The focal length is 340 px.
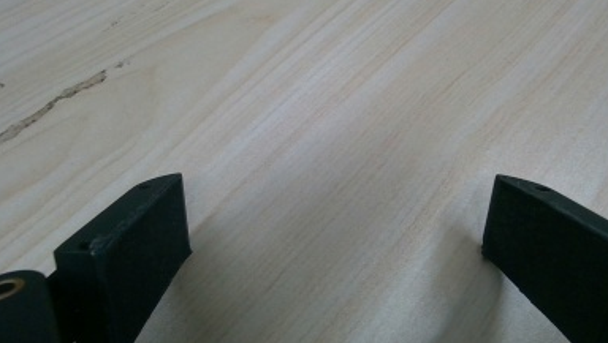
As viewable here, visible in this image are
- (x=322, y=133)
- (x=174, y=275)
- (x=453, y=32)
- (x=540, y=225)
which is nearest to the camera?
(x=540, y=225)

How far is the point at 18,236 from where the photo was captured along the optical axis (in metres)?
0.10

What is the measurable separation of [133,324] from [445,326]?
3.06 inches

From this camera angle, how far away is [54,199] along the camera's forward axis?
111mm

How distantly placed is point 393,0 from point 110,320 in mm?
158

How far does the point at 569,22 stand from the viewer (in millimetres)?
147

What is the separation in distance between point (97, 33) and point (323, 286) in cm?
13.8

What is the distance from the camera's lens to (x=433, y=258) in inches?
4.02

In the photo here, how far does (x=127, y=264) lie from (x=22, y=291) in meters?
0.02

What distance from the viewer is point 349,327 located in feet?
0.31

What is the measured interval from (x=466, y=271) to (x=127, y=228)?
3.55 inches

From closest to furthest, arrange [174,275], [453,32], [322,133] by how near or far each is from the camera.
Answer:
[174,275] → [322,133] → [453,32]

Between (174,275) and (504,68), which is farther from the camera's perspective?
(504,68)

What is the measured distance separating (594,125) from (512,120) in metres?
0.03

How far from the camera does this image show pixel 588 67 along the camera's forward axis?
5.33 inches

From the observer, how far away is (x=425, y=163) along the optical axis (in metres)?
0.12

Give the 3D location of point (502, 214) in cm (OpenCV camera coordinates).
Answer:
(4.8, 1.0, 8.3)

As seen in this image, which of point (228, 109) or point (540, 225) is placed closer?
point (540, 225)

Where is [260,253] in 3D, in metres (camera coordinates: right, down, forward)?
(-0.013, 0.024, 0.103)

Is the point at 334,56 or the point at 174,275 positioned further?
the point at 334,56

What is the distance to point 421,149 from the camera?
119 millimetres

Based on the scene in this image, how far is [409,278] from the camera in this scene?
3.91 inches

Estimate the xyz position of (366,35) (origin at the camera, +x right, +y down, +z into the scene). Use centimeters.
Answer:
(2.6, -5.7, 14.4)
